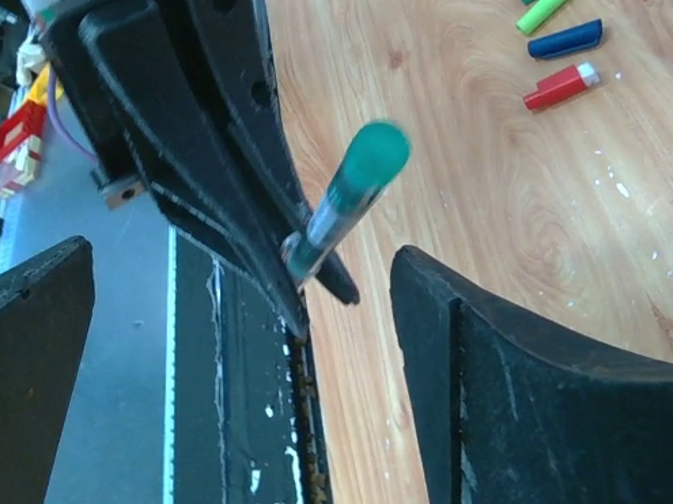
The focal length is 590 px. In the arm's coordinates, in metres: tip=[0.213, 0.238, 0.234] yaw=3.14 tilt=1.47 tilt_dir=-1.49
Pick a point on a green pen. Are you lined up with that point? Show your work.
Green pen: pixel (377, 156)
Spot straight below the gripper: (535, 397)
Gap right in the picture ≈ 0.053 m, ignoring height (the point only appears left of the landing spot because of the viewpoint)
Gap up in the picture ≈ -0.006 m, ignoring height (the point only appears above the landing spot because of the viewpoint)
Picture right, in the arm's axes = (cos(yaw), sin(yaw)) = (cos(3.14), sin(3.14)) = (-1.000, 0.002)
Picture up, in the arm's axes = (-sin(yaw), cos(yaw)) = (-0.002, -1.000)
Move = gap right × picture right + gap up × picture up = 0.053 × (-1.000, 0.002) + (-0.006) × (-0.002, -1.000) = (-0.053, 0.006) m
New position = tip + move = (0.213, 0.238) + (-0.053, 0.006) = (0.160, 0.244) m
Distance to move = √((-0.053)² + 0.006²) = 0.053 m
Lined up (within 0.02 m)? 0.053 ≥ 0.02, so no
